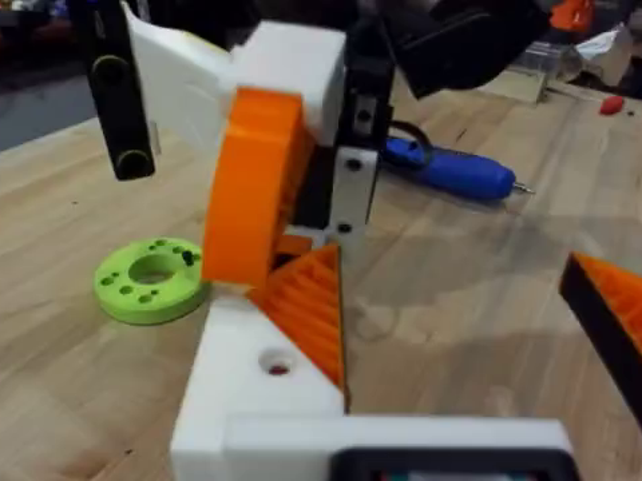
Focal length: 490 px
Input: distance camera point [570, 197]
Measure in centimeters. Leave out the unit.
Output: 55.6
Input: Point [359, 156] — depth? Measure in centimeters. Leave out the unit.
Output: 22.0
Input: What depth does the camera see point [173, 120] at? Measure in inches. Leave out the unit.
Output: 11.4
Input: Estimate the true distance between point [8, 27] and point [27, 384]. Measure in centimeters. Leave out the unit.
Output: 128.5
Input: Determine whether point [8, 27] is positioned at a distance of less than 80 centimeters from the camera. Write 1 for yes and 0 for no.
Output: 0
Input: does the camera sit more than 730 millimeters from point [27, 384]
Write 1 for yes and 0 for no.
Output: 0
